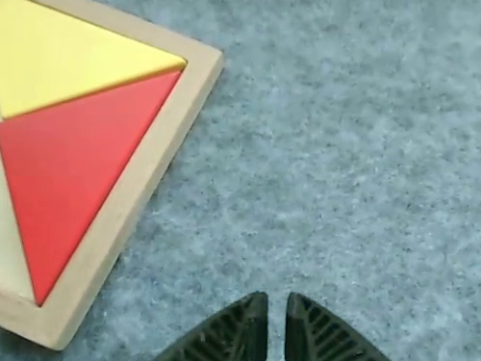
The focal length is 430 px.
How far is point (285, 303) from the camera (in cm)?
15.0
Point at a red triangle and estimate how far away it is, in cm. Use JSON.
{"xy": [65, 152], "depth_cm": 15.1}
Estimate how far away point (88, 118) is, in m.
0.155
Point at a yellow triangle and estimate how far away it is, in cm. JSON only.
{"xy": [50, 58], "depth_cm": 16.2}
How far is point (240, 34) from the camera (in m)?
0.182
